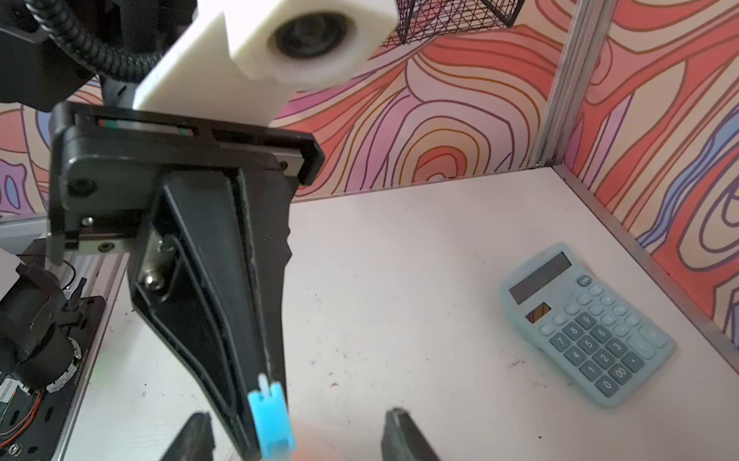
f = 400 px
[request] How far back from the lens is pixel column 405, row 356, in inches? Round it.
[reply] 19 inches from the camera.
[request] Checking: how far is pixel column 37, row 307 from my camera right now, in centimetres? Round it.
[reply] That's 36 centimetres.
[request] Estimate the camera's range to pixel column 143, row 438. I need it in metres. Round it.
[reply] Pixel column 143, row 438 sits about 0.40 metres away.
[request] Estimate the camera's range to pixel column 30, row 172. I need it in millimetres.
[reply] Around 587 millimetres.
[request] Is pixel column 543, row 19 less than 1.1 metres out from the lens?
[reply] Yes
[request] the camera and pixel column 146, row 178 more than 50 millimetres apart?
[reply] Yes
